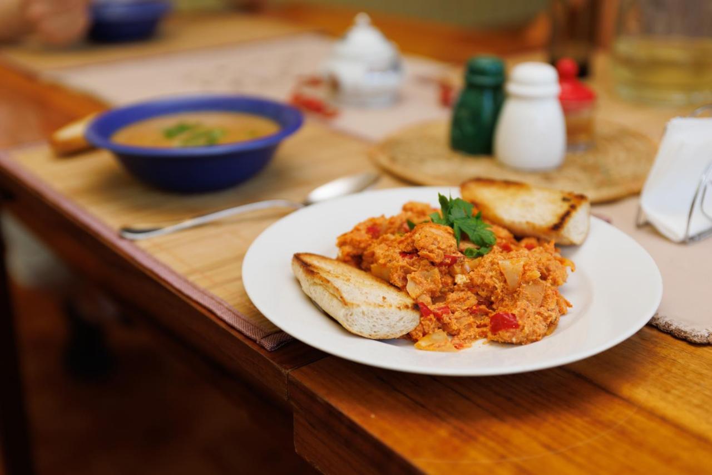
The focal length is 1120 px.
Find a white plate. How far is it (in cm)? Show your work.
Position in the image: (578, 335)
Opposite edges: (242, 275), (655, 309)
Size in the image = sqrt((655 - 242)**2 + (309 - 275)**2) = 414 px
True size ~ 24.7 cm
Depth = focal length * true size / size in the image = 1120 * 24.7 / 414 = 66.8 cm
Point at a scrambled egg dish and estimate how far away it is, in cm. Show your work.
Position in the image: (463, 279)
Opposite edges: (339, 238), (565, 311)
Size in the image = sqrt((565 - 339)**2 + (311 - 238)**2) = 237 px
True size ~ 14.3 cm
Depth = focal length * true size / size in the image = 1120 * 14.3 / 237 = 67.6 cm
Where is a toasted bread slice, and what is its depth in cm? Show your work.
Position in the image: (531, 210)
Opposite edges: (460, 190), (588, 225)
Size in the image = sqrt((588 - 460)**2 + (225 - 190)**2) = 133 px
True size ~ 8.9 cm
Depth = focal length * true size / size in the image = 1120 * 8.9 / 133 = 74.9 cm
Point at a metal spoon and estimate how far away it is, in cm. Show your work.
Position in the image: (211, 216)
Opposite edges: (121, 236), (377, 178)
Size in the image = sqrt((377 - 121)**2 + (236 - 178)**2) = 262 px
True size ~ 20.3 cm
Depth = focal length * true size / size in the image = 1120 * 20.3 / 262 = 86.8 cm
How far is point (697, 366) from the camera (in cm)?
65.8
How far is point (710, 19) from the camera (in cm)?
116.8
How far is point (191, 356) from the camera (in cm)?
80.2
